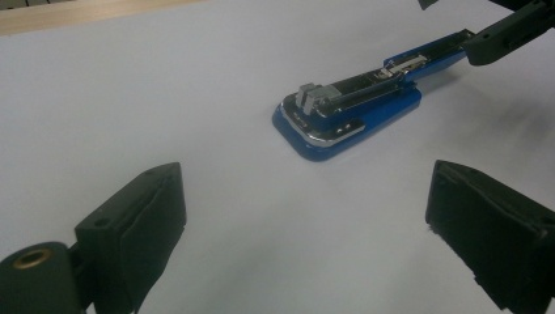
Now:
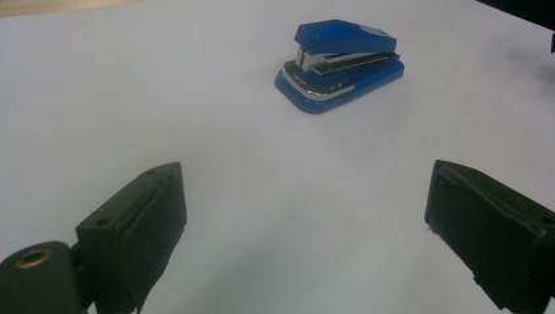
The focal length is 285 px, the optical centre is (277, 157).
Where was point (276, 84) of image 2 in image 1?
[274, 120]
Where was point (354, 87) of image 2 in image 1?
[364, 127]
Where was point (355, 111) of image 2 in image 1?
[365, 156]
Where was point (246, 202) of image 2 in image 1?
[233, 288]
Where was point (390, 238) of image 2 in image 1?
out of view
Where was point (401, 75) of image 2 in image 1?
[418, 105]
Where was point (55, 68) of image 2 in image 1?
[24, 108]
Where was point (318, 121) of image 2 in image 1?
[322, 170]
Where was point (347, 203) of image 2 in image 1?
[354, 286]
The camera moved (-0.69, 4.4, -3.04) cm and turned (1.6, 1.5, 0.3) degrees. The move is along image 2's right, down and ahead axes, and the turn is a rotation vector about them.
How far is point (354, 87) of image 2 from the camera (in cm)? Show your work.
In image 1: (364, 127)
Lens distortion: small
Corrected for the turn = (364, 127) rotated by (-1.6, -1.5, -0.3) degrees = (356, 135)
Disparity in y = 135 - 87 = 48 px
Pixels from centre = 135 - 157 = -22 px
Depth = (focal length * move down - pixels from centre * move ahead) / disparity = (285 * 4.4 - (-22) * (-3.04)) / 48 = (1254 - 66.88) / 48 = 1187.12 / 48 = 24.7 cm
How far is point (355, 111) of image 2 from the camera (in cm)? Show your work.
In image 1: (365, 156)
Lens distortion: small
Corrected for the turn = (365, 156) rotated by (-1.6, -1.5, -0.3) degrees = (357, 163)
Disparity in y = 163 - 111 = 52 px
Pixels from centre = 163 - 157 = 6 px
Depth = (focal length * move down - pixels from centre * move ahead) / disparity = (285 * 4.4 - 6 * (-3.04)) / 52 = (1254 - (-18.24)) / 52 = 1272.24 / 52 = 24.5 cm
